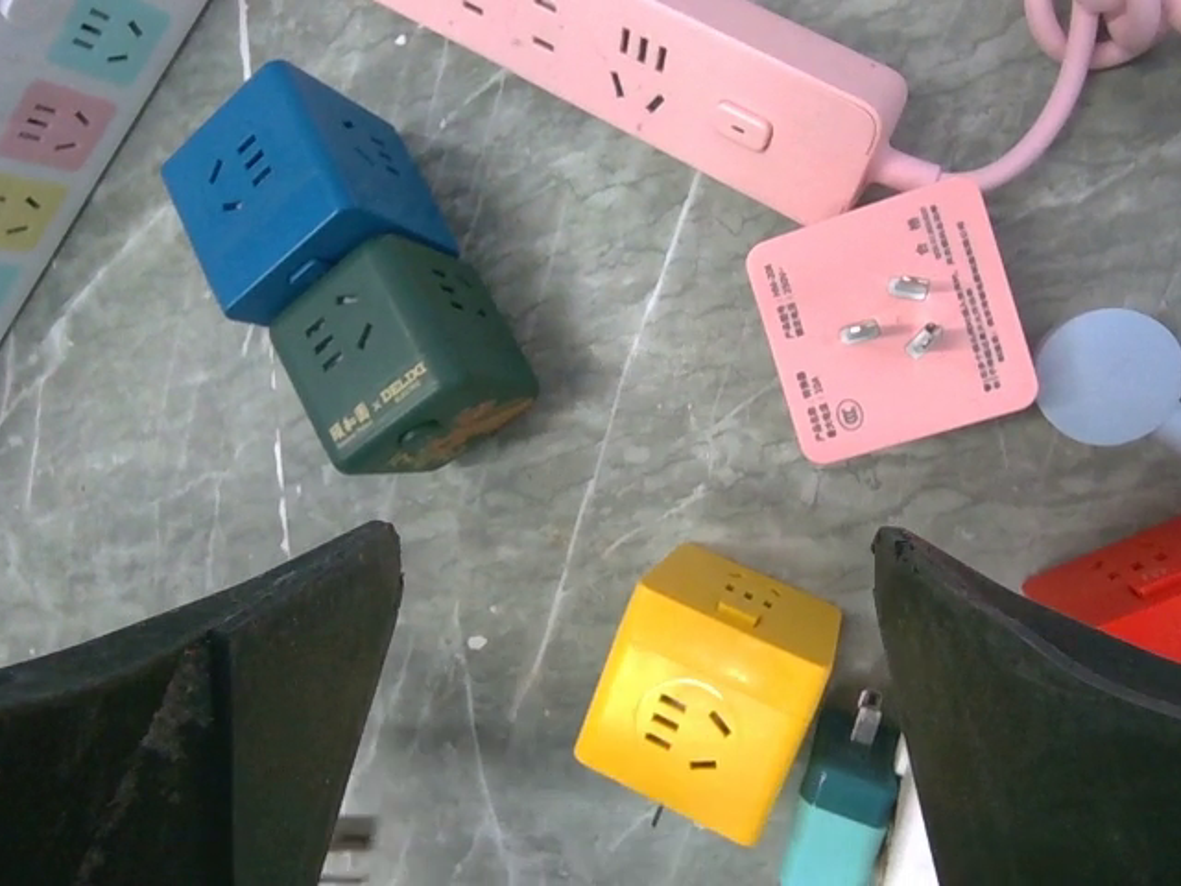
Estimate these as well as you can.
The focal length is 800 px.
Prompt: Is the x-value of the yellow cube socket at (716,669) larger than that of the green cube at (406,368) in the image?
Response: yes

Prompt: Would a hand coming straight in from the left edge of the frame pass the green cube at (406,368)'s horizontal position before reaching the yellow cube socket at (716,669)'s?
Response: yes

